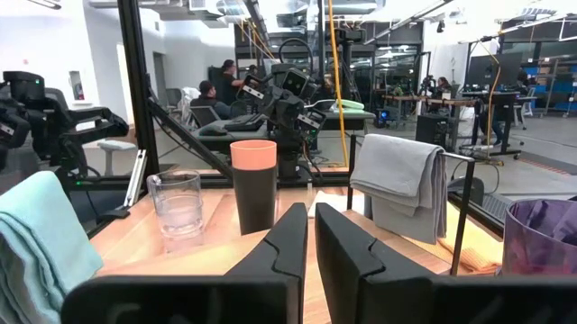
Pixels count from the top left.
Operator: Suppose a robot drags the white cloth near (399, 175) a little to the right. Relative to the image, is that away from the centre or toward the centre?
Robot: away from the centre
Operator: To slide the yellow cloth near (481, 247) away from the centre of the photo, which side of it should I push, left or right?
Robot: left
